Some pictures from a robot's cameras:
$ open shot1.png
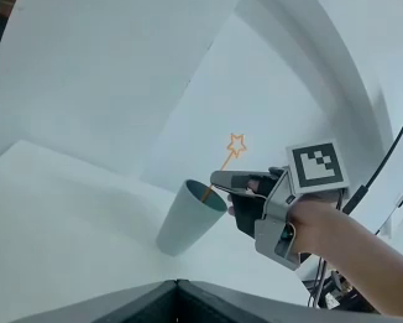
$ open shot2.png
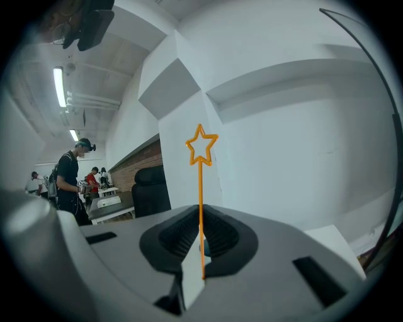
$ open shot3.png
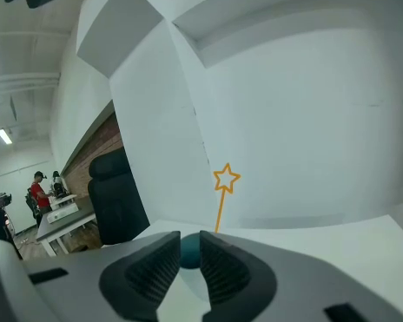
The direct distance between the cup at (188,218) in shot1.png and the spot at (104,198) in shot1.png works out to 0.171 meters.
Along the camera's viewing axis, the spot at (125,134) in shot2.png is 1.313 meters out.
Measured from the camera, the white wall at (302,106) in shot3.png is 0.361 meters away.
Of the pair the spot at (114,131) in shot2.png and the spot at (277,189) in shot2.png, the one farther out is the spot at (114,131) in shot2.png.
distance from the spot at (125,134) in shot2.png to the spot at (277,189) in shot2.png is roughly 1.992 meters
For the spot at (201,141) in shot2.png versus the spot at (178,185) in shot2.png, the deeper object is the spot at (178,185) in shot2.png.
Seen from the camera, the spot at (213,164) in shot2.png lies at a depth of 0.412 meters.
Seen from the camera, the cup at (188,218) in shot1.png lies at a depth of 0.256 meters.
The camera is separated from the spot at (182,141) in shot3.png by 0.384 meters.
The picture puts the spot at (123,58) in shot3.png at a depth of 0.420 meters.
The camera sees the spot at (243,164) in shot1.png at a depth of 0.785 meters.
